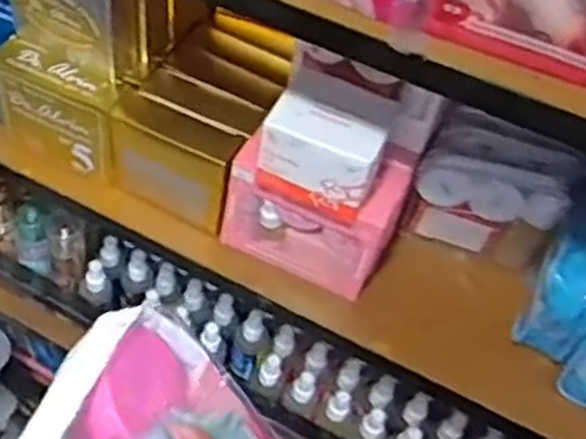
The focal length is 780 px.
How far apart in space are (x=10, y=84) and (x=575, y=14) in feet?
1.69

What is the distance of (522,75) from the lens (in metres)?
0.48

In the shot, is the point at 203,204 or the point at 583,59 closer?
the point at 583,59

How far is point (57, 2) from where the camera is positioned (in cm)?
66.9

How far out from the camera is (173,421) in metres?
0.34

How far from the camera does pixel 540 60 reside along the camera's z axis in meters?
0.47

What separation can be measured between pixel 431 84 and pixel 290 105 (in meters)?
0.17

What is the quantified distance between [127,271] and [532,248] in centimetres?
49.0

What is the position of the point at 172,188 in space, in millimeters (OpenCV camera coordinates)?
(-122, -31, 779)

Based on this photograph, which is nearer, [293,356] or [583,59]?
[583,59]

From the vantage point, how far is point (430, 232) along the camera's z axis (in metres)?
0.82

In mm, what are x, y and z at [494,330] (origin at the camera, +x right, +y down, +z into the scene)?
(188, 103, 776)

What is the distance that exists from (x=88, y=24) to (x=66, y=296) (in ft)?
1.44

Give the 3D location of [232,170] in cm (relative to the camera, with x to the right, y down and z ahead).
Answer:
(-5.6, -4.5, 70.0)

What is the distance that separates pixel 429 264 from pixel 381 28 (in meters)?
0.35

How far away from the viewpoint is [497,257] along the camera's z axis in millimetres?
815

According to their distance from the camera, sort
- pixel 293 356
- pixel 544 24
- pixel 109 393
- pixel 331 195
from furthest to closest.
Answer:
pixel 293 356, pixel 331 195, pixel 544 24, pixel 109 393

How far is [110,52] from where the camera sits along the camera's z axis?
0.69m

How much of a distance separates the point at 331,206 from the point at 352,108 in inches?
3.81

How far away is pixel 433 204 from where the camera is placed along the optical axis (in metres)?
0.78

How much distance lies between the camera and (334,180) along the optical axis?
634 mm

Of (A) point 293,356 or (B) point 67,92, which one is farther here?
(A) point 293,356

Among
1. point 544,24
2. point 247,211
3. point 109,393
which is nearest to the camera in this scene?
point 109,393
